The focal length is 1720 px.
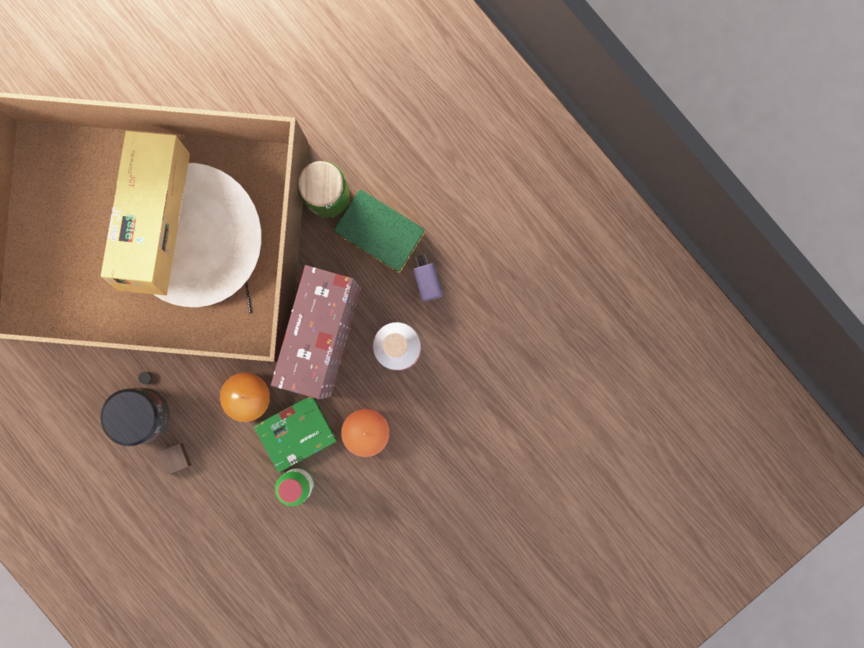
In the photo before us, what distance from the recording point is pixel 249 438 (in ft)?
7.59

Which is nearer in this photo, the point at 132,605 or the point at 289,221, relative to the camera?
the point at 289,221

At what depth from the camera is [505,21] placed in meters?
2.32

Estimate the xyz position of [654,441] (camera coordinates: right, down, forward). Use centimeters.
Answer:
(29.9, 15.9, 231.3)

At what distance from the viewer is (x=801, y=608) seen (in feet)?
9.57

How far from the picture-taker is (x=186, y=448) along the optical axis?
231.3cm

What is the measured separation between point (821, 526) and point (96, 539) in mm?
975

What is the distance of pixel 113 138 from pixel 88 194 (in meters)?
0.08

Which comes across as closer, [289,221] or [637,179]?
[289,221]

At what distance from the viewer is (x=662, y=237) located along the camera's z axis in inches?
91.35

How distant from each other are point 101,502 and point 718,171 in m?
0.95

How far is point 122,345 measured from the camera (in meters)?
2.10

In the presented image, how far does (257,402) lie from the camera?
225.9cm

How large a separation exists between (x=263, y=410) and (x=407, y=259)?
280mm

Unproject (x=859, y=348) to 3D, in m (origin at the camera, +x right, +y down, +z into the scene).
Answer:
(0.477, 0.027, 1.916)

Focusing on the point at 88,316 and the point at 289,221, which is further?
the point at 88,316

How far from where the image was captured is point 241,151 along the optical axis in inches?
91.38
